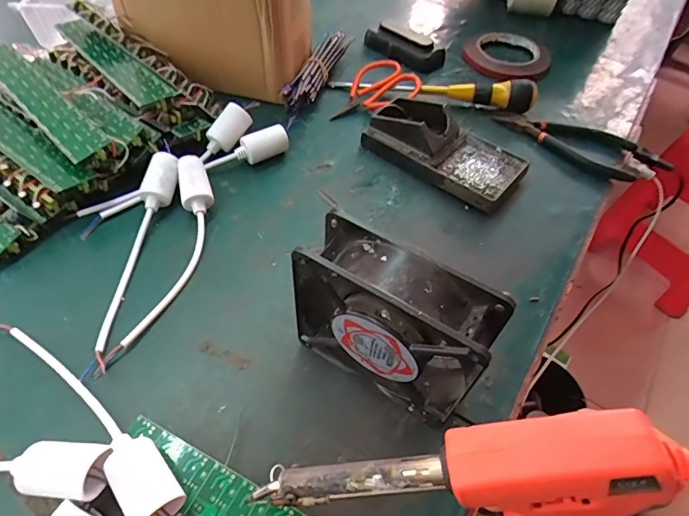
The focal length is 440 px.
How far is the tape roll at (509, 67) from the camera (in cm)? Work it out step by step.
Edges: (462, 55), (551, 56)
Real span ≈ 11.7 cm
Apparent span = √((551 − 462)² + (56 − 55)²) = 89 px
Distance = focal length × real span ÷ apparent span = 440 × 11.7 ÷ 89 = 57.8 cm
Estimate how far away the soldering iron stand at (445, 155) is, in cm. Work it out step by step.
Edges: (375, 112), (513, 187)
Real span ≈ 16.1 cm
Apparent span = √((513 − 375)² + (187 − 112)²) = 157 px
Distance = focal length × real span ÷ apparent span = 440 × 16.1 ÷ 157 = 45.1 cm
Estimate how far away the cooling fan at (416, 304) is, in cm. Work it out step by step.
Edges: (290, 257), (491, 358)
Real span ≈ 14.4 cm
Apparent span = √((491 − 290)² + (358 − 257)²) = 225 px
Distance = focal length × real span ÷ apparent span = 440 × 14.4 ÷ 225 = 28.2 cm
